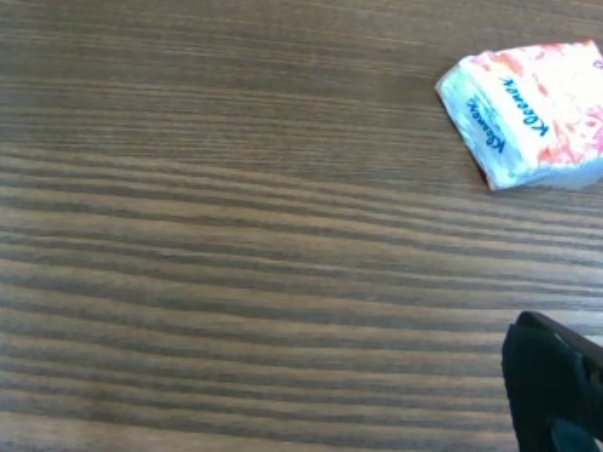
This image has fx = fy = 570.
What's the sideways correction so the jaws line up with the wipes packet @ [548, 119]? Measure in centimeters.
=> Estimate: 12.8 cm to the right.
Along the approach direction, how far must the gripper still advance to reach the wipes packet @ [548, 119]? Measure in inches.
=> Looks like 5.3 in.
